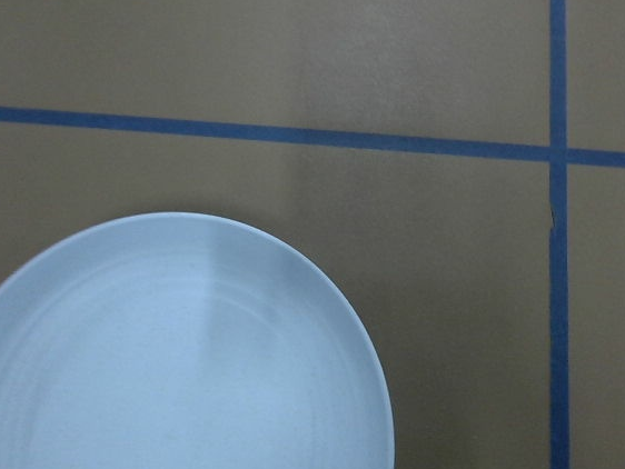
### Find the depth of the spot at [347, 347].
About 26.1cm

### Camera distance of the spot at [128, 342]?
About 28.1cm

### Is the spot at [134, 150] farther from the camera than the spot at [619, 422], or is it the other way around?
The spot at [134, 150]

### Along the viewing direction, how far away is the spot at [369, 176]?
About 30.5cm

### Guess how far the spot at [48, 178] is from the lens.
About 31.4cm

### From where this photo was taken, how far away is the spot at [248, 249]?
About 27.6cm

### how far is the spot at [347, 347] from the spot at [128, 342] in real life
About 11.9cm

